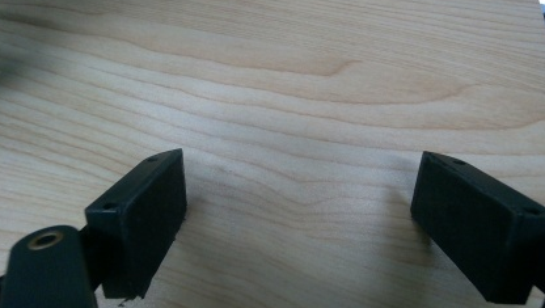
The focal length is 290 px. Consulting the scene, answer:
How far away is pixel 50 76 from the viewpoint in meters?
0.131

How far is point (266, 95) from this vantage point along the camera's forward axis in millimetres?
125

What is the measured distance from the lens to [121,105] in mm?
123

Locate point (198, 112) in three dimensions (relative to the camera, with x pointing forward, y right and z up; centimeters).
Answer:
(12.1, -3.2, 1.8)

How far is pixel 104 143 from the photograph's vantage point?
11.4cm

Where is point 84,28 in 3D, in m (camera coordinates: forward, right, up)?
(0.146, -0.098, 0.065)

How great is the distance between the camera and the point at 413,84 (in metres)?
0.128

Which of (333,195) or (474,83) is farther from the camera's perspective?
(474,83)

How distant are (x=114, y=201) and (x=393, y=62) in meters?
0.129

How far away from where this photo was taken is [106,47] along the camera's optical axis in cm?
13.9

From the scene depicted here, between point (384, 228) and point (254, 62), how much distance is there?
9.1 centimetres

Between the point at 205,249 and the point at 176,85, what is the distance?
74 mm

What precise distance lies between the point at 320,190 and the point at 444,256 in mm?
46

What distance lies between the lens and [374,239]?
0.097 m

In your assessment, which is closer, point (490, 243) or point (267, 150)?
point (490, 243)

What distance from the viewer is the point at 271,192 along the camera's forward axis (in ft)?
0.344

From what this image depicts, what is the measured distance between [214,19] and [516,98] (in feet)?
0.483

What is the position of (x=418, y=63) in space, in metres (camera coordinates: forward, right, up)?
(0.134, 0.069, 0.043)

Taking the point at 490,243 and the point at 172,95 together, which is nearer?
the point at 490,243

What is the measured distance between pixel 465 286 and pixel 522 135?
68 mm

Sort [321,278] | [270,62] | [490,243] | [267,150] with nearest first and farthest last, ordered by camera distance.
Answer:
[490,243] → [321,278] → [267,150] → [270,62]

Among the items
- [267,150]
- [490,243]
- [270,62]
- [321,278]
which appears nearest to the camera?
[490,243]

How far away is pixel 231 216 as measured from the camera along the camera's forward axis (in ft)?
0.329
